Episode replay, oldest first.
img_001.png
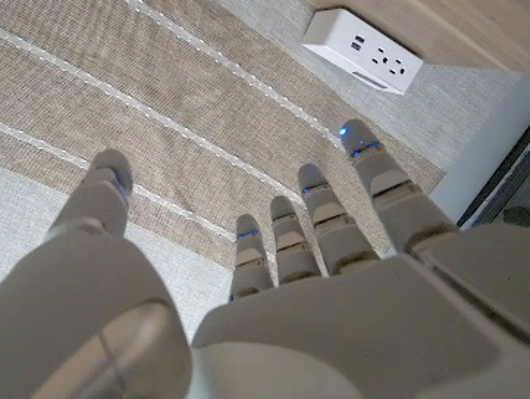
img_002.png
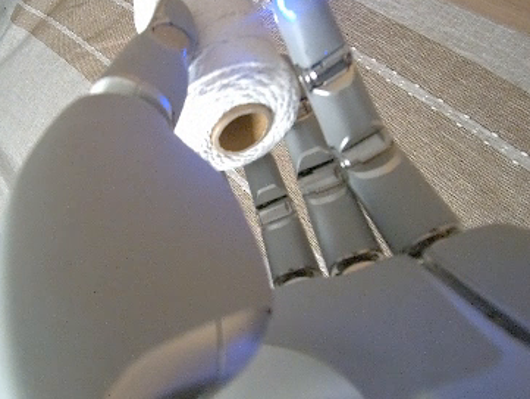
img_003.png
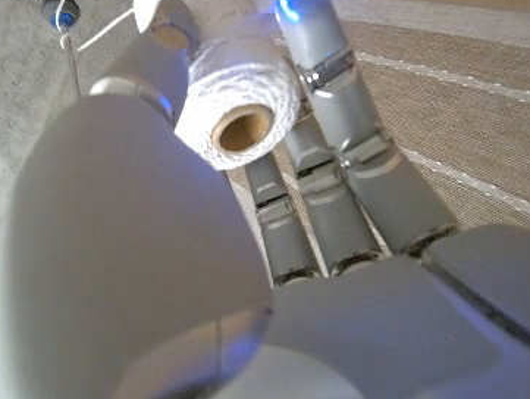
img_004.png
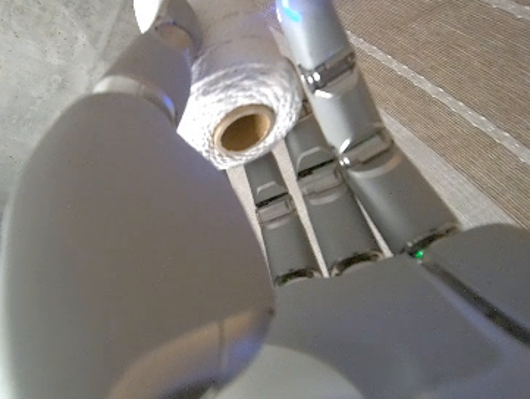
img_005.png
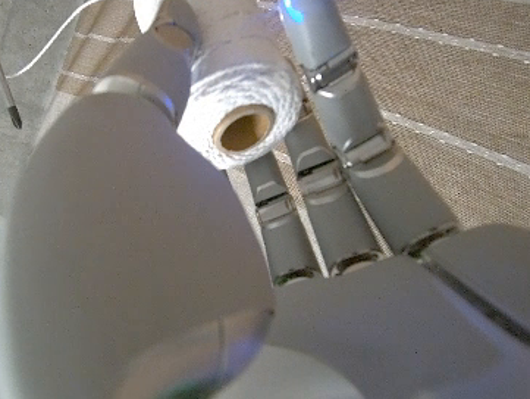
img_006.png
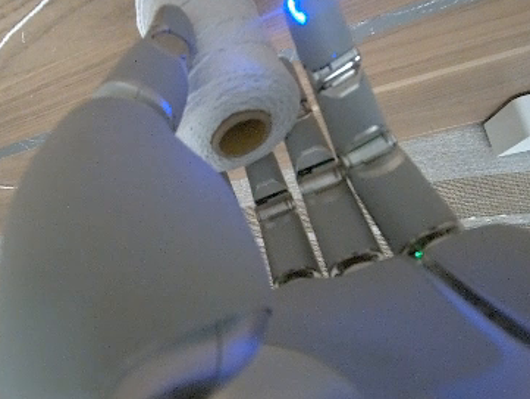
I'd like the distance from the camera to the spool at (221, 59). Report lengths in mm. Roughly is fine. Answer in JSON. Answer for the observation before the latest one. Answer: {"value_mm": 116}
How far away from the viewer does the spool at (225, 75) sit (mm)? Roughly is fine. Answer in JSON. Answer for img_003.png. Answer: {"value_mm": 113}
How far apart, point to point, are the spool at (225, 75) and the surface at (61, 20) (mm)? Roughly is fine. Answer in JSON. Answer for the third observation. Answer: {"value_mm": 201}
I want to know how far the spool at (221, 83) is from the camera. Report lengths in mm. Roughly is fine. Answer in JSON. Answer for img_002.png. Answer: {"value_mm": 113}
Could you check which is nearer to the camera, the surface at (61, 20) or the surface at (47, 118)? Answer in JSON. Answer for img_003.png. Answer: {"value": "surface at (61, 20)"}
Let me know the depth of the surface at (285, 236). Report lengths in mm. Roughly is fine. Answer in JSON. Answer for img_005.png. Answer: {"value_mm": 142}
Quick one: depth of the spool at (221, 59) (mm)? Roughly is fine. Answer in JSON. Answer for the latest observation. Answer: {"value_mm": 114}
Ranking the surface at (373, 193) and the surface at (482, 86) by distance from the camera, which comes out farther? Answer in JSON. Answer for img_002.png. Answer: {"value": "surface at (482, 86)"}
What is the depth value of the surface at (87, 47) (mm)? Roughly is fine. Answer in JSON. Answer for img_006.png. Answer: {"value_mm": 197}
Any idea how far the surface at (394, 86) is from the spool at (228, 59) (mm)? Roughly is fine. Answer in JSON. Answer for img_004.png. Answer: {"value_mm": 446}
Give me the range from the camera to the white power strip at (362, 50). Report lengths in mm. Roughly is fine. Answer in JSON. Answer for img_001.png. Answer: {"value_mm": 435}
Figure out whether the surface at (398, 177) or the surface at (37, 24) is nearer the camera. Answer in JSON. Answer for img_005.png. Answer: {"value": "surface at (398, 177)"}
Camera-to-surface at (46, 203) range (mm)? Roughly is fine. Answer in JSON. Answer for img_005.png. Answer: {"value_mm": 46}
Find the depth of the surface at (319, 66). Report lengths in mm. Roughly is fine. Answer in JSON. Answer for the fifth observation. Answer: {"value_mm": 117}
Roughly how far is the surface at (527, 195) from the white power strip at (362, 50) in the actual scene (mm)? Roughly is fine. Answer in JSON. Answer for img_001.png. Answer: {"value_mm": 1046}
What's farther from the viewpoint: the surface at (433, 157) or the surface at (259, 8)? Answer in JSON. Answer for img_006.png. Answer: {"value": "surface at (433, 157)"}
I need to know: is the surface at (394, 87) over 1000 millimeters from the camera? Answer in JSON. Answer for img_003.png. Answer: {"value": false}
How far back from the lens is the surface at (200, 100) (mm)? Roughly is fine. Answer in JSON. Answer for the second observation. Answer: {"value_mm": 115}
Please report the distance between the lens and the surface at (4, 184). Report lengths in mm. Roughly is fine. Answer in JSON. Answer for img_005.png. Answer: {"value_mm": 860}
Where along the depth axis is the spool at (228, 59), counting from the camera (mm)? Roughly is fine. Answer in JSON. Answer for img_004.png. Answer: {"value_mm": 117}
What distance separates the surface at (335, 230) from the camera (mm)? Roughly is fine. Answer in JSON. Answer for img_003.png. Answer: {"value_mm": 126}
